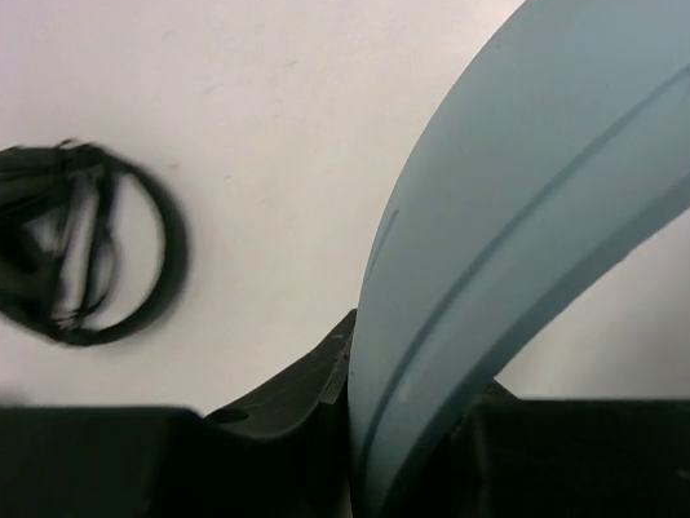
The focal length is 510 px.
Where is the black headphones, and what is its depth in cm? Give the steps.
Location: (45, 185)
Edges: (92, 144), (92, 344)
Span in pixels = 344 − 144 = 200 px
Physical span ≈ 16.1 cm
Depth = focal length × physical span / span in pixels = 510 × 16.1 / 200 = 41.1 cm
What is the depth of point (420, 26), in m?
0.383
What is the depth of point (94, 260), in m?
0.435
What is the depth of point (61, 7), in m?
0.418
